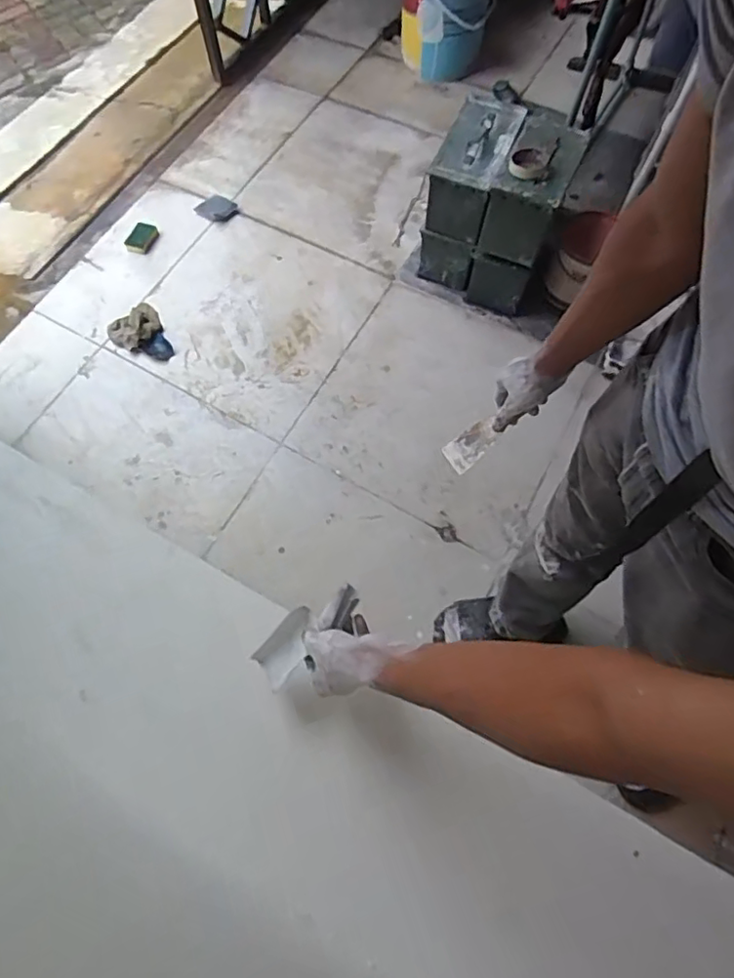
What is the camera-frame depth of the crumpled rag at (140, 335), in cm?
166.1
